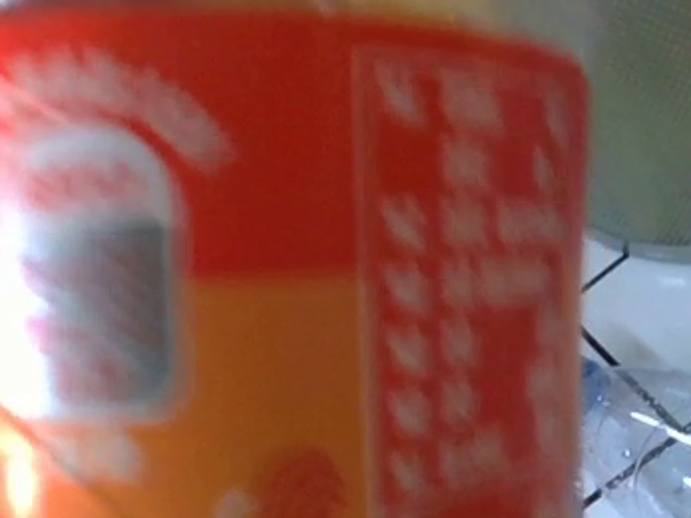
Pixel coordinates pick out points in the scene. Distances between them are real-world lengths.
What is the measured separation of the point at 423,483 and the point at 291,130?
0.02m

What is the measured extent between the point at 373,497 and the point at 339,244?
15mm

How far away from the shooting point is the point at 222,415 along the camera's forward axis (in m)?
0.04

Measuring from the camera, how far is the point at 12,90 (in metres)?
0.04

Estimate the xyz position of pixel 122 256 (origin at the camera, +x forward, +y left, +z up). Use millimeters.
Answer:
(43, 12, 0)

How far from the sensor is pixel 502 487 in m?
0.06

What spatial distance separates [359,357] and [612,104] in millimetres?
314

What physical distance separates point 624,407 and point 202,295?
1.217 feet

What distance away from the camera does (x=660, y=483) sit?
347 mm

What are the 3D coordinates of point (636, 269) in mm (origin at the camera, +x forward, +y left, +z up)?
(423, -151, -6)

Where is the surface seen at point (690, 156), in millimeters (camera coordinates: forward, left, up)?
(347, -145, 43)

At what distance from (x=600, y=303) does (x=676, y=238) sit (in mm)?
51

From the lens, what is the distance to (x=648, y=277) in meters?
0.41

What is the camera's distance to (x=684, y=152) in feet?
1.13

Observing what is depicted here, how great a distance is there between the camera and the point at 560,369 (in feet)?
0.21

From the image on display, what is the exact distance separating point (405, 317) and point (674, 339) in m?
0.37

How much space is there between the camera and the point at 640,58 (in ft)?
1.01

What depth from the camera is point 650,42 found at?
301 mm
